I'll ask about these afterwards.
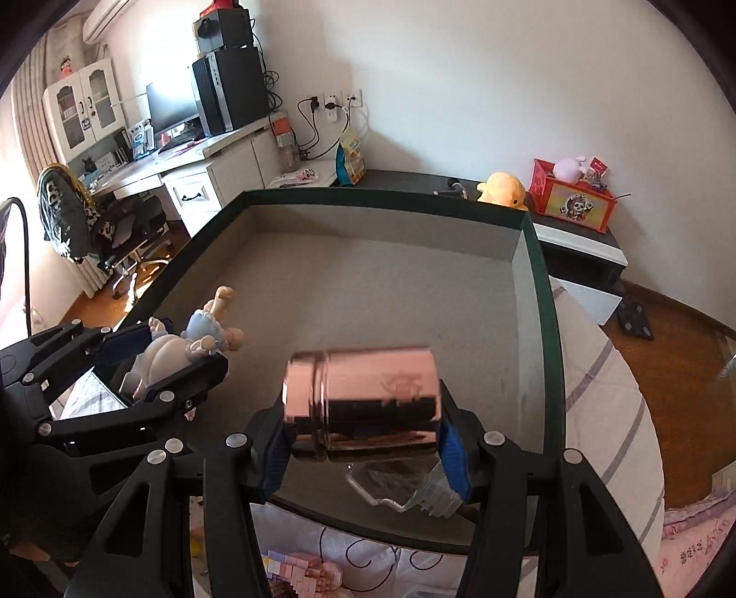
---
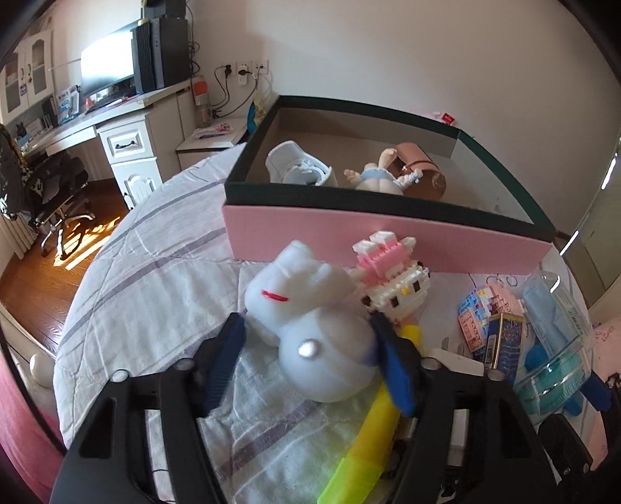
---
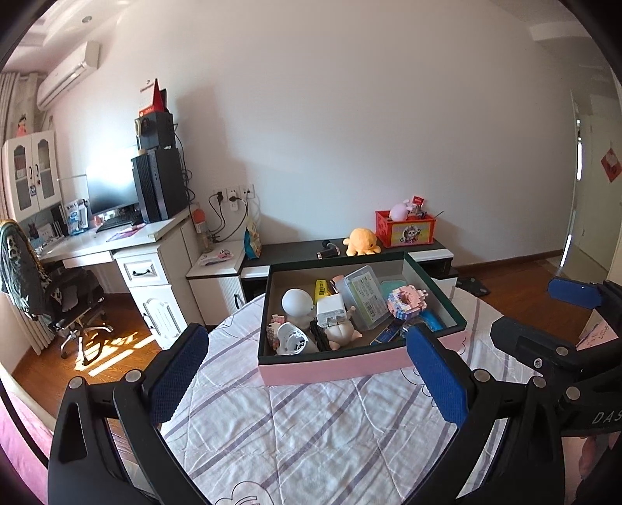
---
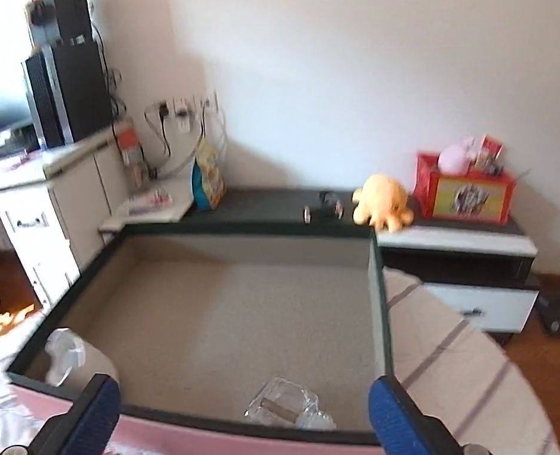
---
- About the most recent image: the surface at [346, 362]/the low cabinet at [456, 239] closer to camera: surface at [346, 362]
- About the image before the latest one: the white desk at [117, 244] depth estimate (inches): 35.2
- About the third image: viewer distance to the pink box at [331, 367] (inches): 10.5
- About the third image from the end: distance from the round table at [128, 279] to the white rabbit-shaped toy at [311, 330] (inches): 5.2
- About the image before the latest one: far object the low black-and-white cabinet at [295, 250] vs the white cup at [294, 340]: low black-and-white cabinet
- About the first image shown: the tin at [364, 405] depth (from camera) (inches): 3.5
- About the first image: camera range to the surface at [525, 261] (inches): 7.5
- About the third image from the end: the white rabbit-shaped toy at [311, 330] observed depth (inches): 3.5
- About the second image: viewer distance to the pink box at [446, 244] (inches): 5.4
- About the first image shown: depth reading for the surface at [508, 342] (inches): 7.2
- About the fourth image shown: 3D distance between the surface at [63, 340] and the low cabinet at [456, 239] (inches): 42.2
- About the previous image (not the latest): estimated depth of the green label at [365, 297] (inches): 13.5
